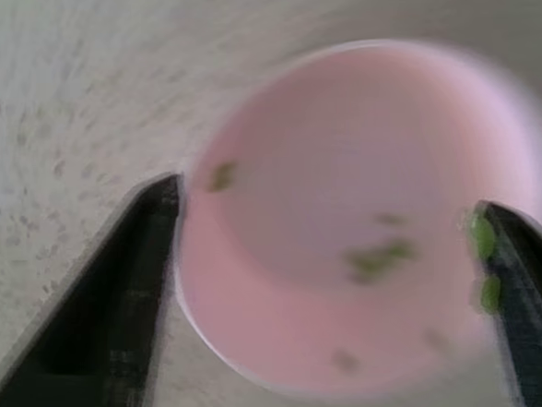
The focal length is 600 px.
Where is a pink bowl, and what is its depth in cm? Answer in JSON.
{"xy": [393, 132], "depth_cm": 22.0}
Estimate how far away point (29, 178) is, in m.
0.21
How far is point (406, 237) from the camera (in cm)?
23.6
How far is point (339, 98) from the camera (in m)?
0.21
